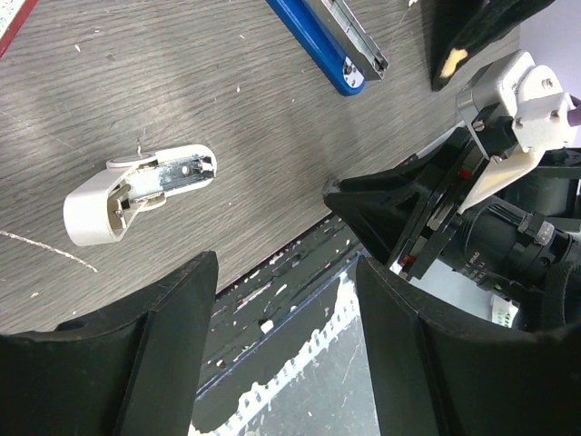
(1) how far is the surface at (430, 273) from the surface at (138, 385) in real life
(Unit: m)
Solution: approximately 0.476 meters
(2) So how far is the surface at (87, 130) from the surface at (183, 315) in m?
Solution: approximately 0.133 meters
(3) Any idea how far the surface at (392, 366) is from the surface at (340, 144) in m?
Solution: approximately 0.246 meters
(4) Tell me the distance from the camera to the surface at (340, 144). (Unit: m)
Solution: approximately 0.318 meters
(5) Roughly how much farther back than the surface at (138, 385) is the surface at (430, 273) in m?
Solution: approximately 0.417 meters
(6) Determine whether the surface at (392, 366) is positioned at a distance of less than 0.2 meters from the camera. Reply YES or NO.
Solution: YES
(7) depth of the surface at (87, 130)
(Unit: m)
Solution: approximately 0.185 meters
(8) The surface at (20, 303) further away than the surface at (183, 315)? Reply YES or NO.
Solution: YES
